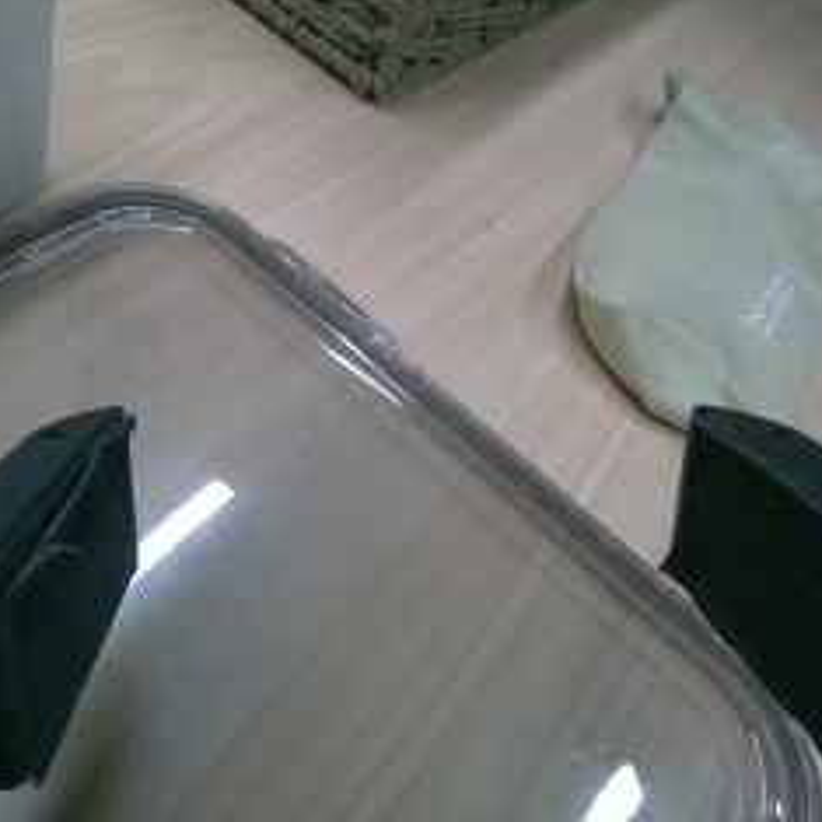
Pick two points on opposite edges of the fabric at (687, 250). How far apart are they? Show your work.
True size ~ 7.7 cm
Edge pixels: (603, 208), (816, 314)
Apparent size = sqrt((816 - 603)**2 + (314 - 208)**2) = 238 px
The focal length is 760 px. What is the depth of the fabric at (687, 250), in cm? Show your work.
Distance = focal length * true size / apparent size = 760 * 7.7 / 238 = 24.6 cm
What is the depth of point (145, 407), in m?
0.156
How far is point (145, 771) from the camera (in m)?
0.120
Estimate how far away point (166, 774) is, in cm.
12.1
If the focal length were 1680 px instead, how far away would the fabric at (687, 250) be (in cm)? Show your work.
Distance = focal length * true size / apparent size = 1680 * 7.7 / 238 = 54.4 cm
